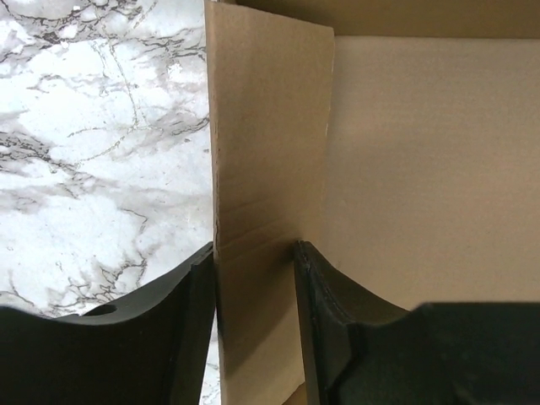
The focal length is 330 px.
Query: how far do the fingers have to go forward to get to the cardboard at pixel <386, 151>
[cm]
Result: Approx. 3.5 centimeters.
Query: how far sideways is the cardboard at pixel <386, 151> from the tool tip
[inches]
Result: Looks like 2.4 inches right.
